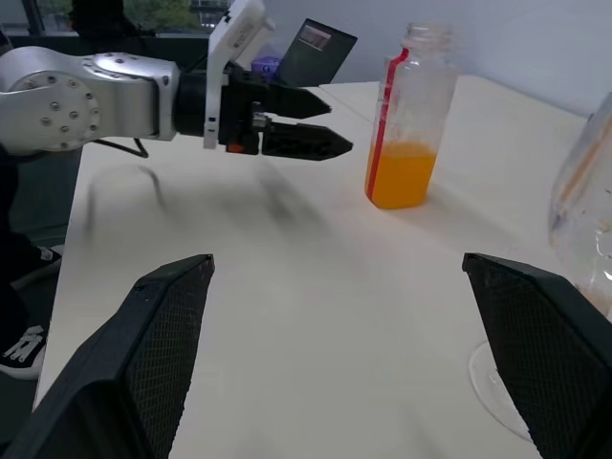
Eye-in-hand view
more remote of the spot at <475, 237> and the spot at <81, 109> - The spot at <475, 237>
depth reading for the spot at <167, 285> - 2.9 inches
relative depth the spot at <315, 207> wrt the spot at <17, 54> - 3.7 inches
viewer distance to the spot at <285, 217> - 13.3 inches
